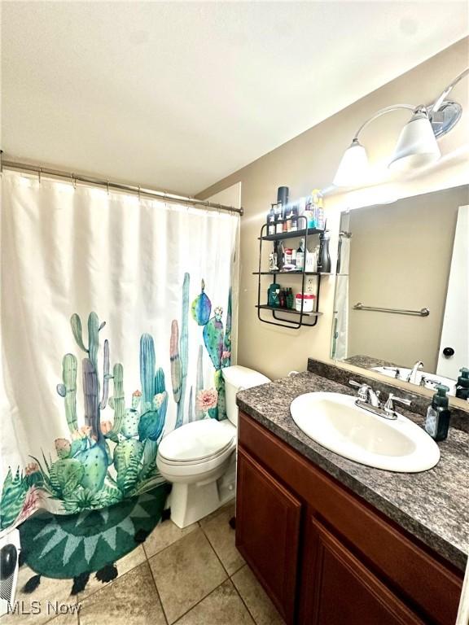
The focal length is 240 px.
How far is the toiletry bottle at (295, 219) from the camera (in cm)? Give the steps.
Edge pixels: (295, 205), (293, 231)
Physical size ~ 14.3 cm
Apparent size = sqrt((295 - 293)**2 + (231 - 205)**2) = 26 px
Depth = focal length * physical size / apparent size = 240 * 14.3 / 26 = 132.0 cm
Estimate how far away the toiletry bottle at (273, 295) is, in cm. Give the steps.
Edge pixels: (274, 283), (273, 307)
Physical size ~ 15.4 cm
Apparent size = sqrt((274 - 273)**2 + (307 - 283)**2) = 24 px
Depth = focal length * physical size / apparent size = 240 * 15.4 / 24 = 154.0 cm
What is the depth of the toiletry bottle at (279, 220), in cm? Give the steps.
Edge pixels: (280, 204), (279, 233)
Physical size ~ 17.2 cm
Apparent size = sqrt((280 - 279)**2 + (233 - 204)**2) = 29 px
Depth = focal length * physical size / apparent size = 240 * 17.2 / 29 = 142.3 cm
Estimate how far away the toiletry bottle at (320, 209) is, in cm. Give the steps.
Edge pixels: (319, 193), (321, 230)
Physical size ~ 19.0 cm
Apparent size = sqrt((321 - 319)**2 + (230 - 193)**2) = 37 px
Depth = focal length * physical size / apparent size = 240 * 19.0 / 37 = 123.2 cm
